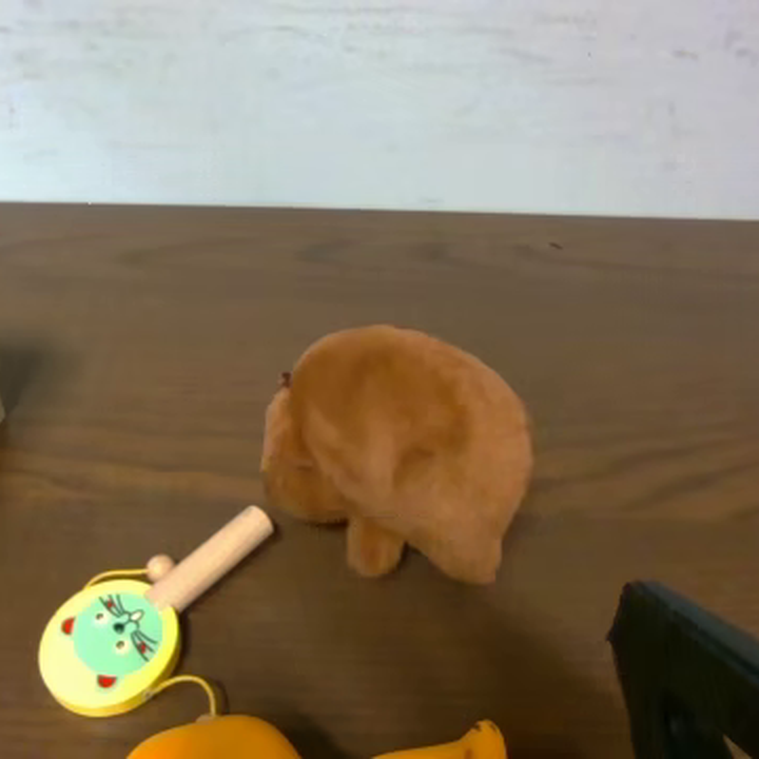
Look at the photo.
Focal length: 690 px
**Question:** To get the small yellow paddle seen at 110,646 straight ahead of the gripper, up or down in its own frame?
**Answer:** Down

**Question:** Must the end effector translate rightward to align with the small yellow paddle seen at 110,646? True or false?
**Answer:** False

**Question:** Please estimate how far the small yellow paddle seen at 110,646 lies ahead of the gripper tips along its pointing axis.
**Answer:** 10.7 cm

